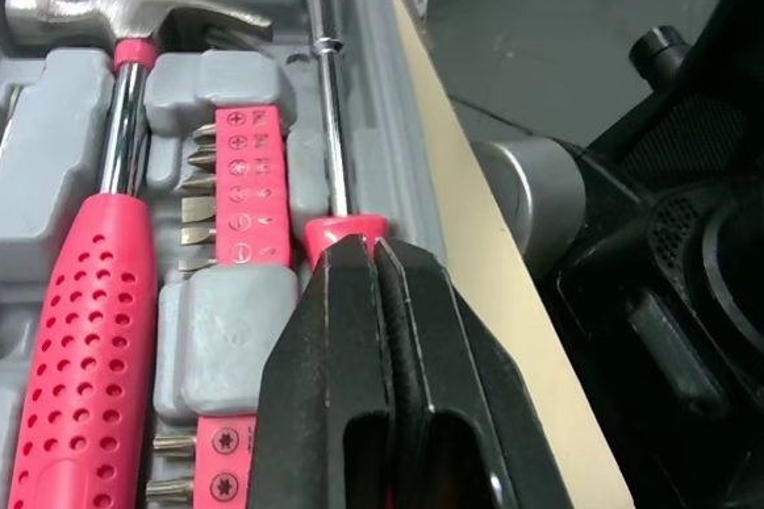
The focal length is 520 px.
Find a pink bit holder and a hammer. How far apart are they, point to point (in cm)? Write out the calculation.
Pink bit holder: pixel (238, 187), depth ≈ 11.5 cm
Hammer: pixel (80, 358), depth ≈ 9.1 cm
Difference across the image ≈ 4.1 cm
Depth difference = 11.5 − 9.1 = 2.4 cm
Straight-line distance = √(difference across the image² + depth difference²) = √(4.1² + 2.4²) = 4.8 cm
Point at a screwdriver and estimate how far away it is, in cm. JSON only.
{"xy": [329, 121], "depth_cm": 12.7}
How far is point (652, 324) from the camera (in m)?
0.215
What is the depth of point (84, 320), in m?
0.095
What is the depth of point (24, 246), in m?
0.105
